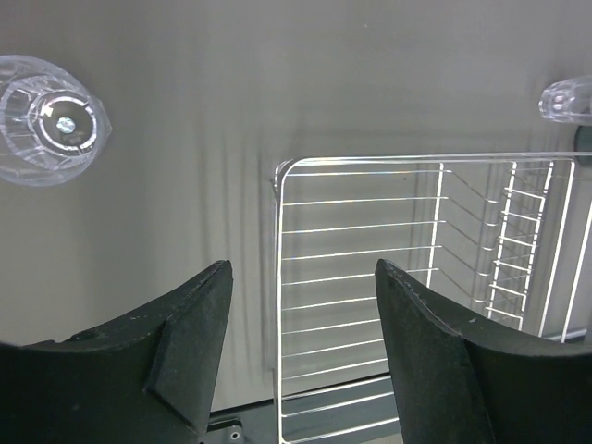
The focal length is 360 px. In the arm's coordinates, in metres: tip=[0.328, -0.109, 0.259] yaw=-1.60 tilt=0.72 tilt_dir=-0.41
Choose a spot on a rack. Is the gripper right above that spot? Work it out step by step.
Rack: at (467, 222)
Going straight down, the gripper lands at: (233, 195)
Offset right in the image ≈ 0.302 m
Offset up in the image ≈ -0.048 m
Image right, in the arm's axes = (cos(yaw), sin(yaw)) = (cos(-1.60), sin(-1.60)) = (-0.029, -1.000)
Image up, in the arm's axes = (-sin(yaw), cos(yaw)) = (1.000, -0.029)
Move = offset right × image right + offset up × image up = 0.302 × (-0.029, -1.000) + (-0.048) × (1.000, -0.029) = (-0.057, -0.301) m
New position = tip + move = (0.328, -0.109) + (-0.057, -0.301) = (0.271, -0.410) m
Length of the move = √((-0.057)² + (-0.301)²) = 0.306 m
Lined up (within 0.02 m)? 0.306 ≥ 0.02, so no
